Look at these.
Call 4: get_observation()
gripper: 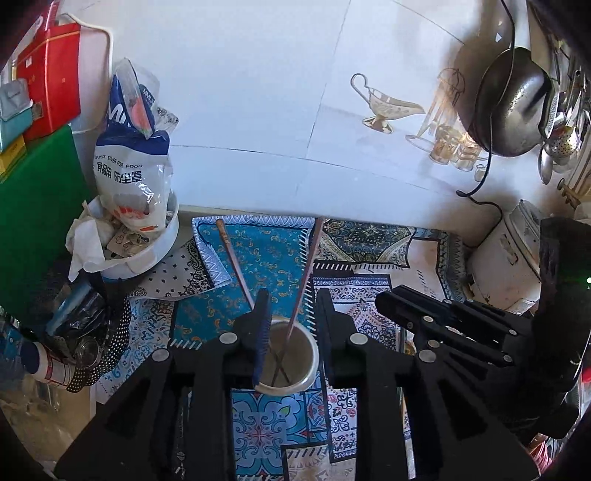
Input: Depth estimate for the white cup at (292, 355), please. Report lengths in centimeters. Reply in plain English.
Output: Seen from the camera, the white cup at (292, 355) lies at a depth of 24.5 centimeters.
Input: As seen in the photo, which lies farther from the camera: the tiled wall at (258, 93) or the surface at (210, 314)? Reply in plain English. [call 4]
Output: Checking the tiled wall at (258, 93) against the surface at (210, 314), the farther from the camera turns out to be the surface at (210, 314).
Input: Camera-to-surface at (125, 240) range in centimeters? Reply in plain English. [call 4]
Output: The surface at (125, 240) lies at roughly 28.4 centimeters from the camera.
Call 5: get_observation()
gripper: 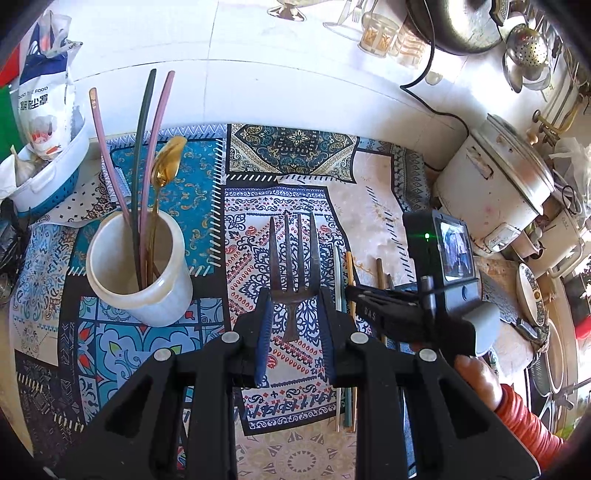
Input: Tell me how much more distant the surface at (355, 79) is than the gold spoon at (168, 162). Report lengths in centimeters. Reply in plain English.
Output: The front-to-back separation from the gold spoon at (168, 162) back to the surface at (355, 79) is 14.7 centimeters.
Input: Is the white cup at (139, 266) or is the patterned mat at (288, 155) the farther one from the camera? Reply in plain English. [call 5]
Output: Between the white cup at (139, 266) and the patterned mat at (288, 155), the more distant from the lens is the patterned mat.
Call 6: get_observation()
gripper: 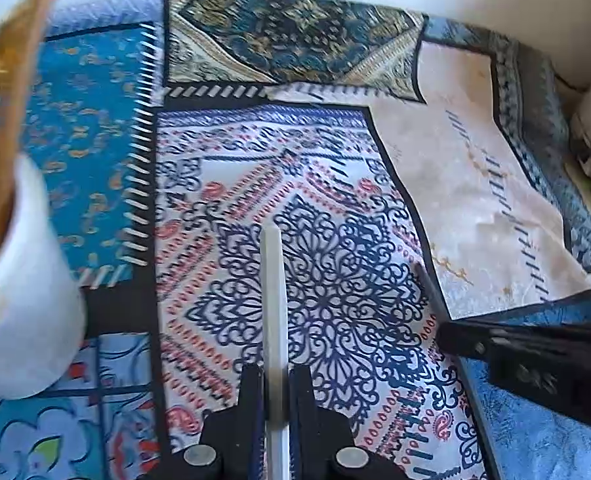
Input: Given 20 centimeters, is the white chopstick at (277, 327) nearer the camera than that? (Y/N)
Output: Y
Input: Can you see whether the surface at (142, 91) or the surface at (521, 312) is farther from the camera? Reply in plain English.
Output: Between the surface at (142, 91) and the surface at (521, 312), the more distant from the lens is the surface at (142, 91).
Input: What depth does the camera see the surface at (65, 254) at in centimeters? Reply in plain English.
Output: The estimated depth of the surface at (65, 254) from the camera is 20.6 centimeters.
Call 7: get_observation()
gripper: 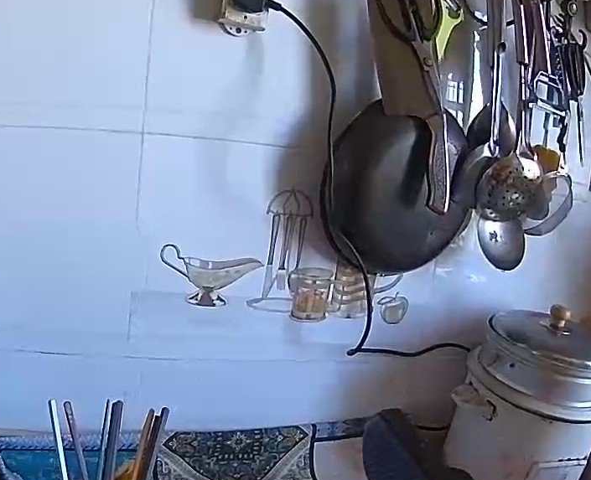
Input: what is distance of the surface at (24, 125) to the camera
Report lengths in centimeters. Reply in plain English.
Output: From the lens, the surface at (24, 125) is about 54.7 centimeters away.
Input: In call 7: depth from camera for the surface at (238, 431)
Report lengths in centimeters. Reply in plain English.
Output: By my estimate, the surface at (238, 431) is 72.7 centimeters from the camera.
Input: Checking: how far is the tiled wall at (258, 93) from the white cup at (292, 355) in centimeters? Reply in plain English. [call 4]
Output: A string stretched from the tiled wall at (258, 93) to the white cup at (292, 355) would measure 34.7 centimeters.
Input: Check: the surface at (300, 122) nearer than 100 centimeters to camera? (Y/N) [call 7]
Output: Y
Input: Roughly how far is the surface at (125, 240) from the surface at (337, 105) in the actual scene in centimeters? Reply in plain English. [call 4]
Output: Going straight from the surface at (125, 240) to the surface at (337, 105) covers 38.5 centimeters.
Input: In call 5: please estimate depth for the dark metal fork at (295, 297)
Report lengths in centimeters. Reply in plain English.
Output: The distance between the lens and the dark metal fork at (295, 297) is 12.3 centimeters.
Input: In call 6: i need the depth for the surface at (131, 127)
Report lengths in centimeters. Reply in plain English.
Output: The image puts the surface at (131, 127) at a depth of 27.0 centimeters.
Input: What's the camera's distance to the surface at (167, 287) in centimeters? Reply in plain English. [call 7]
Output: Along the camera's viewing axis, the surface at (167, 287) is 64.8 centimeters out.
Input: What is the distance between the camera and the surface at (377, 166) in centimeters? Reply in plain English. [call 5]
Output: From where the picture was taken, the surface at (377, 166) is about 44.7 centimeters away.
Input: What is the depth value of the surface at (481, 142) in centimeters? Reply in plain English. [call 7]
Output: The camera depth at the surface at (481, 142) is 66.6 centimeters.
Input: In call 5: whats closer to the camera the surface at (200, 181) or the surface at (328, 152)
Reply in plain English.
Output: Comparing the surface at (200, 181) with the surface at (328, 152), the nearer to the camera is the surface at (200, 181).
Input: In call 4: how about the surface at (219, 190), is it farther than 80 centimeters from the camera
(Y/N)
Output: N
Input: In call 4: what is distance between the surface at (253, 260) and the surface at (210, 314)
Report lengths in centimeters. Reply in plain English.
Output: The surface at (253, 260) and the surface at (210, 314) are 13.0 centimeters apart.
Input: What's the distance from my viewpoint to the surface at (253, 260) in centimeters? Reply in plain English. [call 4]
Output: Relative to the camera, the surface at (253, 260) sits at a depth of 41.2 centimeters.
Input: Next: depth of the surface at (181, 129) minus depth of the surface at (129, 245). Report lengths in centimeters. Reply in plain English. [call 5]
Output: Relative to the surface at (129, 245), the surface at (181, 129) is further back by 13.7 centimeters.
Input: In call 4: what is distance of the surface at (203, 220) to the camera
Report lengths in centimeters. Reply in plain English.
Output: The z-distance from the camera to the surface at (203, 220) is 38.7 centimeters.
